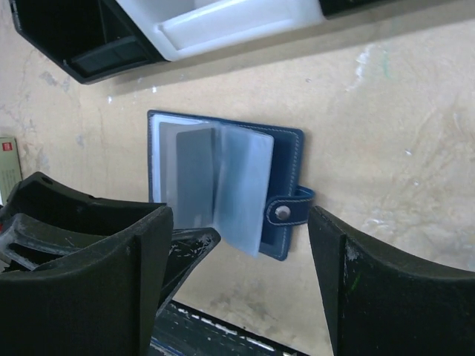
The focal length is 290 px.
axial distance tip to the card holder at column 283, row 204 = 3.2 centimeters
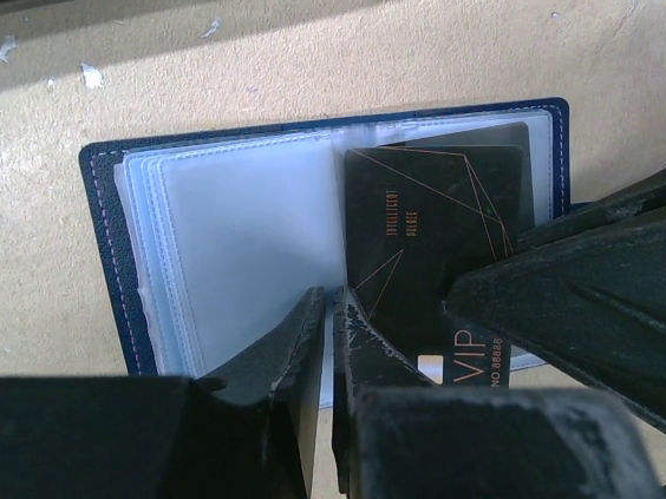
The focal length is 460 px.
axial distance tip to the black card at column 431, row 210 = 2.0 centimeters
